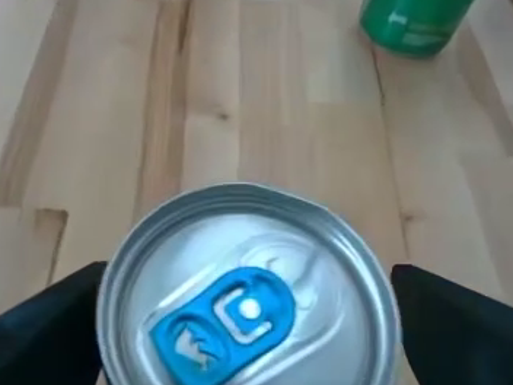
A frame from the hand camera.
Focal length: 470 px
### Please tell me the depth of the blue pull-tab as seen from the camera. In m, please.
0.082 metres

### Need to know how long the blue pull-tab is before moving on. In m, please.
0.025 metres

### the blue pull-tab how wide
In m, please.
0.014 metres

